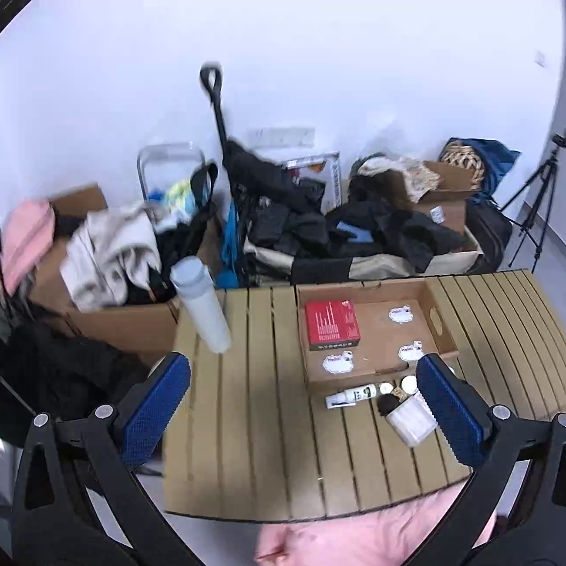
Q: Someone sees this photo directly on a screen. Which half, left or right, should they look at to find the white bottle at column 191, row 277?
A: Left.
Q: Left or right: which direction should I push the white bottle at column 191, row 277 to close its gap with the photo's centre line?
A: Right.
